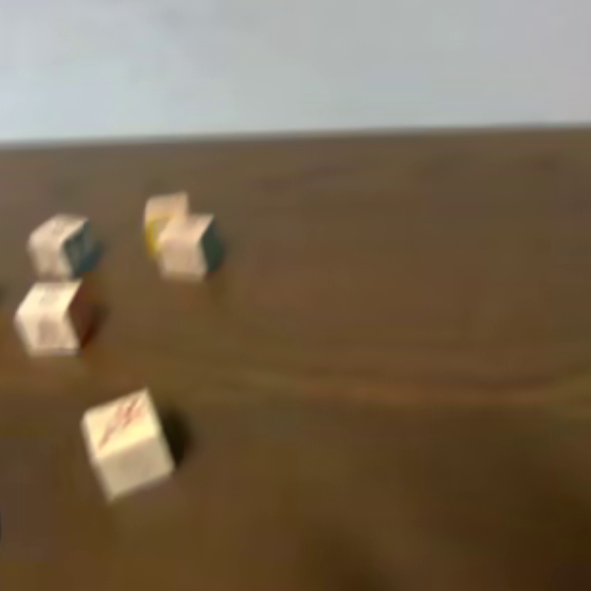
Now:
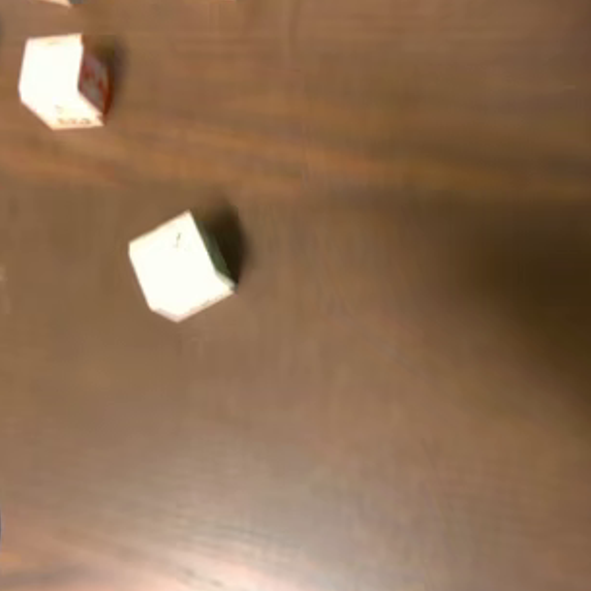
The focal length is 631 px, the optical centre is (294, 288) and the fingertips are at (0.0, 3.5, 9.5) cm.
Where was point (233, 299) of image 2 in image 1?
[169, 483]
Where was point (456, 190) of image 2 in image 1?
[376, 398]
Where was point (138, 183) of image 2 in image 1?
[99, 393]
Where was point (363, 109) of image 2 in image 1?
[302, 347]
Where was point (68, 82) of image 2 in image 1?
[59, 308]
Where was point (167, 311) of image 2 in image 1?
[105, 478]
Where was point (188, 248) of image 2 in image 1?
[139, 413]
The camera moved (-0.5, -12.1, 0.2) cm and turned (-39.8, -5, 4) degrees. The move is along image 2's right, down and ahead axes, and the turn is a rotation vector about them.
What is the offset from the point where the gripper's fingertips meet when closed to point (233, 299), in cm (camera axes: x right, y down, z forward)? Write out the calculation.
Same point in image 1: (169, 483)
Lens distortion: small
With the camera's turn undone = (169, 483) rotated by (39.8, 5, -4) degrees = (223, 32)
Disparity in y = 32 - 299 = -267 px
Pixels from centre = 32 - 288 = -256 px
Depth = (focal length * move down - pixels from centre * move ahead) / disparity = (631 * (-12.1) - (-256) * 0.2) / (-267) = (-7635.1 - (-51.2)) / (-267) = -7583.9 / (-267) = 28.4 cm
Right of the camera = (x - centre x) * depth / focal length = (233 - 294) * 28.4 / 631 = -2.7 cm
Down from the camera = (y - centre y) * depth / focal length = (299 - 288) * 28.4 / 631 = 0.5 cm
Offset = (right, down, depth) - fingertips = (-2.7, 0.5, 28.4) - (0.0, 3.5, 9.5) = (-2.7, -3.0, 18.9) cm
Between the fingers? no
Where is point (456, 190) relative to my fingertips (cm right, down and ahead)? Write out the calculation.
Same point in image 1: (376, 398)
Lens distortion: small
With the camera's turn undone = (376, 398) rotated by (39.8, 5, -4) degrees = (442, -87)
Disparity in y = -87 - 190 = -277 px
Pixels from centre = -87 - 288 = -375 px
Depth = (focal length * move down - pixels from centre * move ahead) / disparity = (631 * (-12.1) - (-375) * 0.2) / (-277) = (-7635.1 - (-75)) / (-277) = -7560.1 / (-277) = 27.3 cm
Right of the camera = (x - centre x) * depth / focal length = (456 - 294) * 27.3 / 631 = 7.0 cm
Down from the camera = (y - centre y) * depth / focal length = (190 - 288) * 27.3 / 631 = -4.2 cm
Offset = (right, down, depth) - fingertips = (7.0, -4.2, 27.3) - (0.0, 3.5, 9.5) = (7.0, -7.7, 17.8) cm
Between the fingers? no
